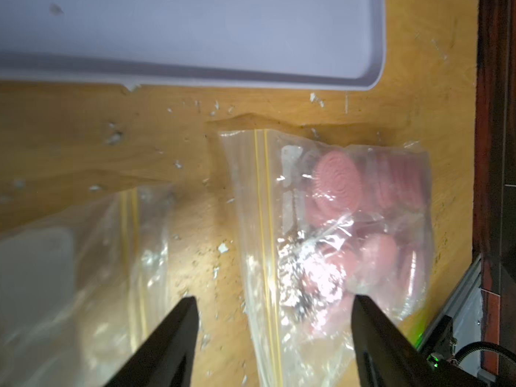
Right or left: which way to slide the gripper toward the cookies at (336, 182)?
Pretty sure it's right.
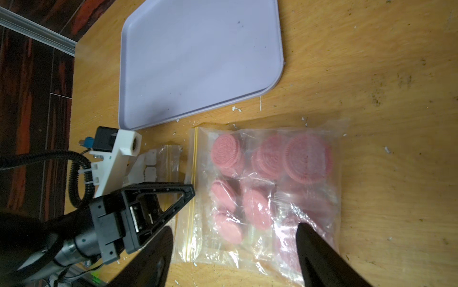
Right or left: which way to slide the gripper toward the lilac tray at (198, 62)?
Pretty sure it's left.
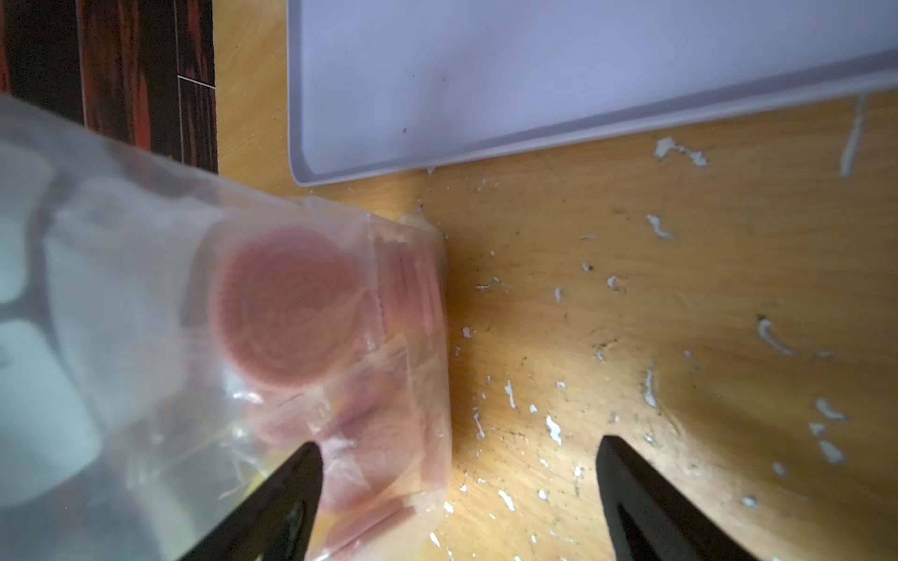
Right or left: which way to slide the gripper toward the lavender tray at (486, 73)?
Pretty sure it's right.
